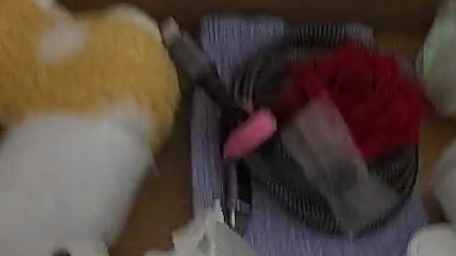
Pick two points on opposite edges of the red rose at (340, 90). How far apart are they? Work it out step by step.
Actual size ~ 5.8 cm
Edges: (289, 67), (420, 126)
Size in pixels = sqrt((420 - 289)**2 + (126 - 67)**2) = 144 px
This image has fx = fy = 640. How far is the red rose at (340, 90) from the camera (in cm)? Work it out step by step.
Distance = focal length * actual size / size in pixels = 640 * 5.8 / 144 = 25.8 cm
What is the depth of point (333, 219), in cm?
23.8
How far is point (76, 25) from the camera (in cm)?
22.3
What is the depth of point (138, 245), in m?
0.232
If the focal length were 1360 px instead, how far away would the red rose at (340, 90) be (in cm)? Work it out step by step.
Distance = focal length * actual size / size in pixels = 1360 * 5.8 / 144 = 54.8 cm
